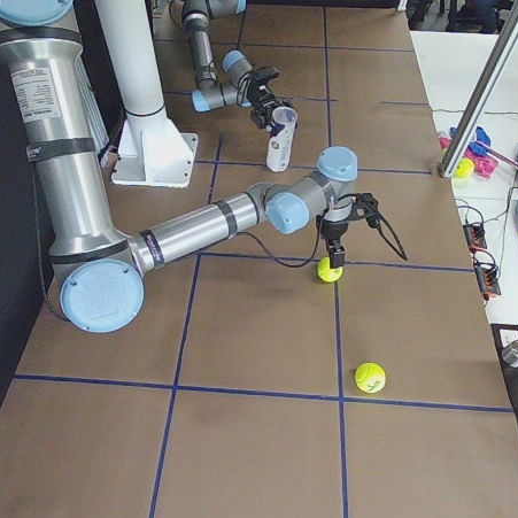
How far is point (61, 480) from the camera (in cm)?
90.7
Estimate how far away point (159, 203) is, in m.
1.367
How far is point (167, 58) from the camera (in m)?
1.870
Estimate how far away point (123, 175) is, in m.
1.419
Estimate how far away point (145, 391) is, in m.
1.018
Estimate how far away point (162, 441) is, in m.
0.951
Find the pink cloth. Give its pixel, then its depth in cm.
(486, 165), 160.2 cm
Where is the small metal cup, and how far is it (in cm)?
(515, 353), 107.9 cm
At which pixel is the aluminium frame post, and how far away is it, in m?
(466, 129), 1.282 m
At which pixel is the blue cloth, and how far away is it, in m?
(482, 138), 1.698 m
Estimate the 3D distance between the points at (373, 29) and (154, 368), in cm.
190.4
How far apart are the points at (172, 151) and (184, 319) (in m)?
0.615
